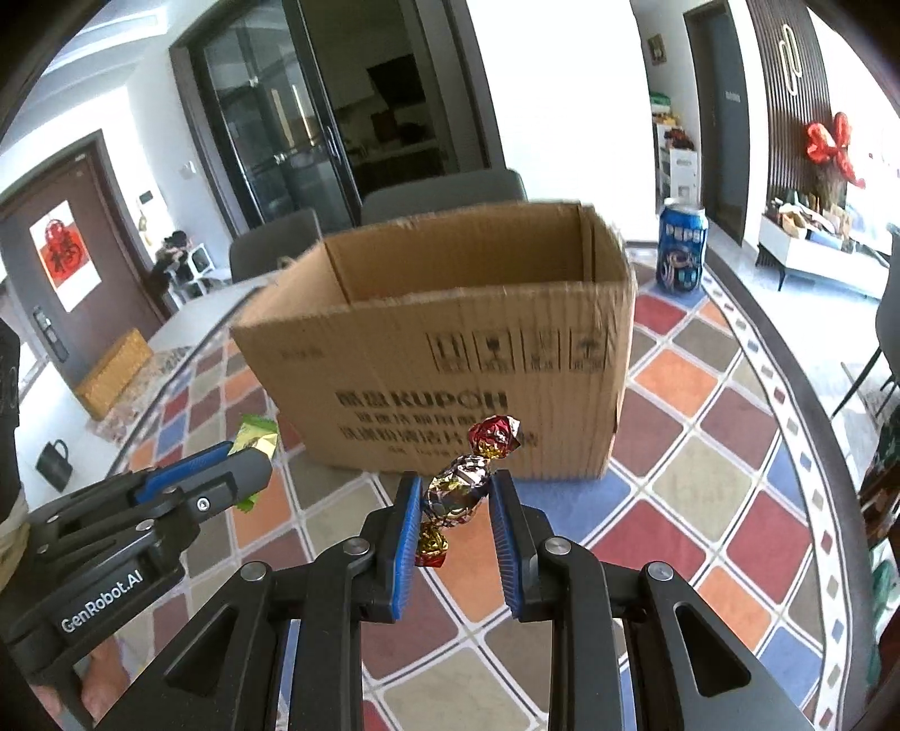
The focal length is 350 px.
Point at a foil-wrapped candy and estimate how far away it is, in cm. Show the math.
Location: (451, 498)
Opposite edges: (438, 474), (479, 501)
Span in pixels = sqrt((479 - 438)^2 + (501 - 474)^2) = 49 px
Actual span ≈ 1.6 cm
Depth = focal length * actual span / span in pixels = 350 * 1.6 / 49 = 11.4 cm
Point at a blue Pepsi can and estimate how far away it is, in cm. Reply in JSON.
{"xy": [679, 257], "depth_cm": 32.4}
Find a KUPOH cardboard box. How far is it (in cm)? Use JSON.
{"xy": [404, 331], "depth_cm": 15.7}
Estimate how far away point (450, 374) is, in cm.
17.1
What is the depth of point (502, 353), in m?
0.155
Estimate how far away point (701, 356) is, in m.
0.282
